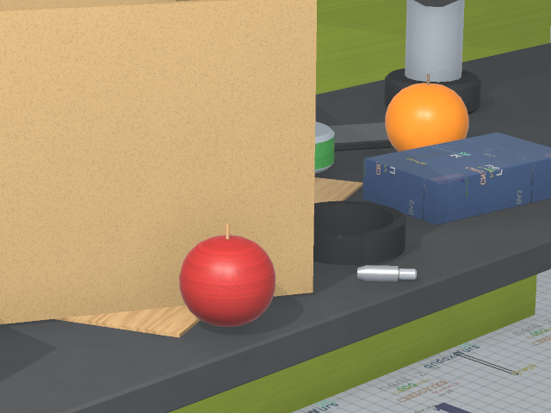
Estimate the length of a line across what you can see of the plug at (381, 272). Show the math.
Actual size ≈ 4.4 cm
Edges: (357, 272), (416, 274)
Size in pixels = sqrt((416 - 357)^2 + (274 - 272)^2) = 59 px
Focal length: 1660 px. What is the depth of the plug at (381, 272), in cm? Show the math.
Depth = focal length * actual size / size in pixels = 1660 * 4.4 / 59 = 123.8 cm
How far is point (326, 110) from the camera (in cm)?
179.1
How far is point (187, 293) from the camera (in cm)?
113.7
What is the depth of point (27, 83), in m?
1.116
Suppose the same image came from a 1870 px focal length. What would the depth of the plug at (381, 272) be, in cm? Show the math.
Depth = focal length * actual size / size in pixels = 1870 * 4.4 / 59 = 139.5 cm
